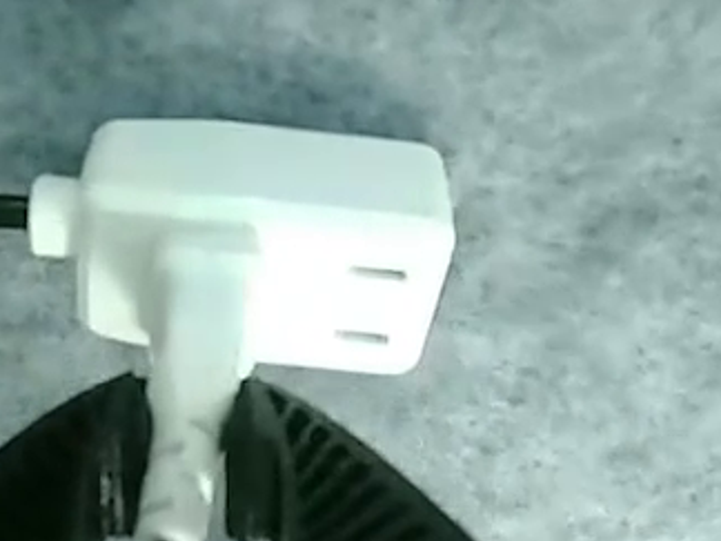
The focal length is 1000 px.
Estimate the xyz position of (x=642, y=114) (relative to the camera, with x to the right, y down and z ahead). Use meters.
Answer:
(0.034, -0.019, 0.124)

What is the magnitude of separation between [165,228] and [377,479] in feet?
0.131

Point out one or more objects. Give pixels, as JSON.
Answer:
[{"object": "white two-prong plug", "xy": [192, 335]}, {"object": "white outlet block", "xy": [310, 237]}]

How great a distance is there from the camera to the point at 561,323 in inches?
5.73

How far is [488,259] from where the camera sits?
0.138m

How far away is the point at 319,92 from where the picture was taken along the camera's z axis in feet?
0.391

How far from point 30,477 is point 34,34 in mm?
49

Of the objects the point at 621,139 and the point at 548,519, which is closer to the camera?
the point at 621,139

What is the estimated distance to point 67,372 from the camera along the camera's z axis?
140 mm

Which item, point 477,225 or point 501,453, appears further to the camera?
point 501,453

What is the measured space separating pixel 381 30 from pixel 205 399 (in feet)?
0.158

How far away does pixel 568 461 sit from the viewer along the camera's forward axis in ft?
0.543

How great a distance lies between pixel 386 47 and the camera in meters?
0.116

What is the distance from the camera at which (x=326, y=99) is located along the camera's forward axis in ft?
0.394

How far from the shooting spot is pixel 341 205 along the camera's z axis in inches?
4.83

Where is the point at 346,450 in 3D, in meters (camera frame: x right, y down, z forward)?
(-0.002, 0.020, 0.115)

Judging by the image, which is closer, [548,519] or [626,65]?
[626,65]

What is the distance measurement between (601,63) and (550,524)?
0.292ft
